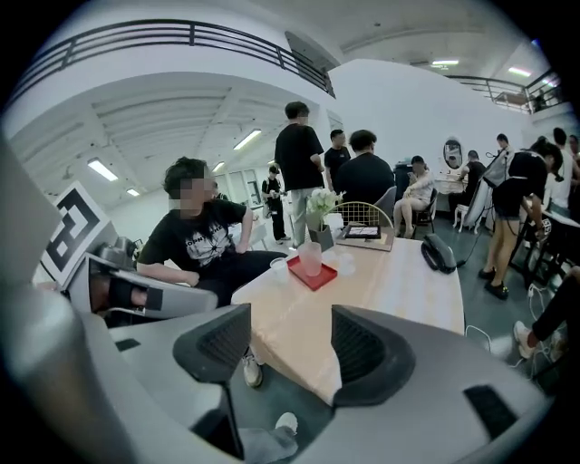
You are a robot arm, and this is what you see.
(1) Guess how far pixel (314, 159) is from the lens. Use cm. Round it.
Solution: 119
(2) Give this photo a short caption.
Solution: People gathered in a busy white room
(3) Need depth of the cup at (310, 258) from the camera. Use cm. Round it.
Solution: 43
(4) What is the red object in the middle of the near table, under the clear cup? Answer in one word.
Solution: Tray
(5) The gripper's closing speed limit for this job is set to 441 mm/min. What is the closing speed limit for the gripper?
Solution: 441 mm/min
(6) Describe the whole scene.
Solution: A wide fisheye view shows a bright white room with a railed upper level and many people sitting or standing around. In front is a light-coloured table holding a red tray, cups, flowers and a few dark devices. The dark jaws of a gripper reach in from the bottom of the picture.
